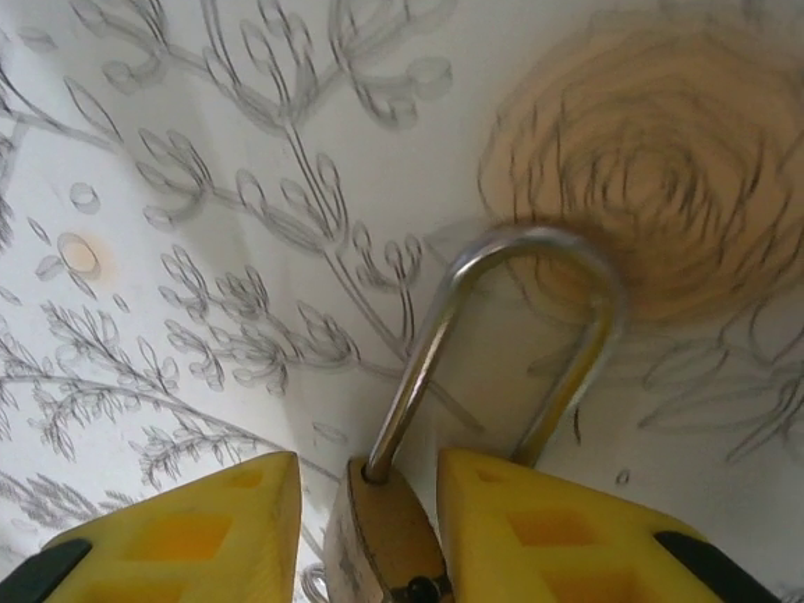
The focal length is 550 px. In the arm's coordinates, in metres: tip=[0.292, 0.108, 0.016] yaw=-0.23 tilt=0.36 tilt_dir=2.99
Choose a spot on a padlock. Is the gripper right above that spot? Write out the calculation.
Padlock: at (403, 541)
Where the gripper would land: (369, 475)
Offset right in the image ≈ 0.009 m
Offset up in the image ≈ -0.001 m
Image right, in the arm's axes = (cos(yaw), sin(yaw)) = (cos(-0.23), sin(-0.23)) = (0.974, -0.228)
Image up, in the arm's axes = (-sin(yaw), cos(yaw)) = (0.228, 0.974)
Move = offset right · image right + offset up · image up = 0.009 · (0.974, -0.228) + (-0.001) · (0.228, 0.974) = (0.009, -0.003) m
Goal = tip + move = (0.292, 0.108) + (0.009, -0.003) = (0.301, 0.105) m
Length of the move = √(0.009² + (-0.003)²) = 0.009 m
Lined up (within 0.02 m)? 0.009 < 0.02, so yes
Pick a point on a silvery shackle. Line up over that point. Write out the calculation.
Silvery shackle: at (526, 290)
Where the gripper would land: (369, 475)
Offset right in the image ≈ 0.021 m
Offset up in the image ≈ 0.037 m
Image right, in the arm's axes = (cos(yaw), sin(yaw)) = (cos(-0.23), sin(-0.23)) = (0.974, -0.228)
Image up, in the arm's axes = (-sin(yaw), cos(yaw)) = (0.228, 0.974)
Move = offset right · image right + offset up · image up = 0.021 · (0.974, -0.228) + 0.037 · (0.228, 0.974) = (0.029, 0.031) m
Goal = tip + move = (0.292, 0.108) + (0.029, 0.031) = (0.321, 0.139) m
Length of the move = √(0.029² + 0.031²) = 0.042 m
Lined up before moving (within 0.02 m)? 0.042 ≥ 0.02, so no
